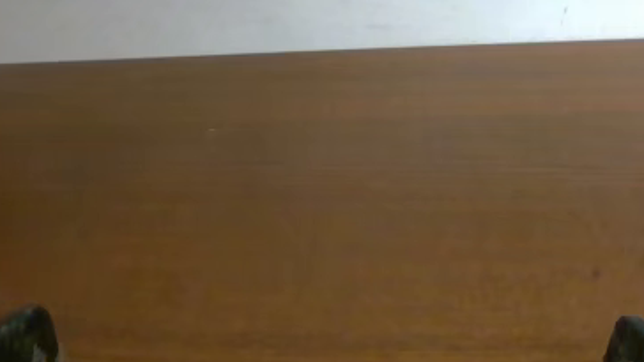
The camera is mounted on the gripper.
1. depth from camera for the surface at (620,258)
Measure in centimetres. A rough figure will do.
33 cm
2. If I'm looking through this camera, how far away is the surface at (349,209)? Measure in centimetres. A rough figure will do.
40 cm
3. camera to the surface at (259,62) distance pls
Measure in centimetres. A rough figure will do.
63 cm
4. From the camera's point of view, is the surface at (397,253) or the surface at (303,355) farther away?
the surface at (397,253)
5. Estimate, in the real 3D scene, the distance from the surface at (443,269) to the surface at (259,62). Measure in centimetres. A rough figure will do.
37 cm
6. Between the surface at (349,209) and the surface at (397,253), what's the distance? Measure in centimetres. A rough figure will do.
6 cm
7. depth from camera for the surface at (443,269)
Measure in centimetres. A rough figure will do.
35 cm
